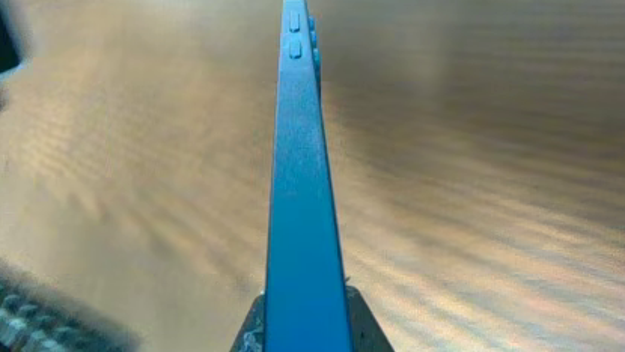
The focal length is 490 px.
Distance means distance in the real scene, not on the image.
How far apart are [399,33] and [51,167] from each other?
1.177 ft

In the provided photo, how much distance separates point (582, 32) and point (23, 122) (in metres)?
0.54

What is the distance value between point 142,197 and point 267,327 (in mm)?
319

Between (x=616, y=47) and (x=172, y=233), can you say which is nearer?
(x=616, y=47)

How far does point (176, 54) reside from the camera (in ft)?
1.31

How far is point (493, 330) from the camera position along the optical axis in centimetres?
20.7

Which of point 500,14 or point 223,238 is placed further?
point 223,238

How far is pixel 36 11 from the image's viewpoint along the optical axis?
2.009ft

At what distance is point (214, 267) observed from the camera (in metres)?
0.30

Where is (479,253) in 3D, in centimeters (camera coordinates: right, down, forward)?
(7.3, 3.4, 21.9)

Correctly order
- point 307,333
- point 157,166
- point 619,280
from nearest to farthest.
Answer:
point 307,333, point 619,280, point 157,166

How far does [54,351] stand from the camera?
0.346 ft

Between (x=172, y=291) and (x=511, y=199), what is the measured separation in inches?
8.46

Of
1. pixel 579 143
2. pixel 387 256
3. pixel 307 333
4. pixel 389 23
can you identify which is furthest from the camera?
pixel 389 23

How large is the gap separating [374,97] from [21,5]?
24.03 inches

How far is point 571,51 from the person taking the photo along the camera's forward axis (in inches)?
8.79

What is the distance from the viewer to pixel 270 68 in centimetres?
33.0

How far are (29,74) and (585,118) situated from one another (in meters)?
0.58

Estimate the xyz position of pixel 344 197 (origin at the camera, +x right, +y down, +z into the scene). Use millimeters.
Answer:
(17, 12, 267)

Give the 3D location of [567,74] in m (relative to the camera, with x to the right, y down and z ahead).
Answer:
(0.114, -0.046, 0.221)

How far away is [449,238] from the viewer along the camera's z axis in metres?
0.23

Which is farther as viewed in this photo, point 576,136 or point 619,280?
point 576,136

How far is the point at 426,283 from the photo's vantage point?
228mm
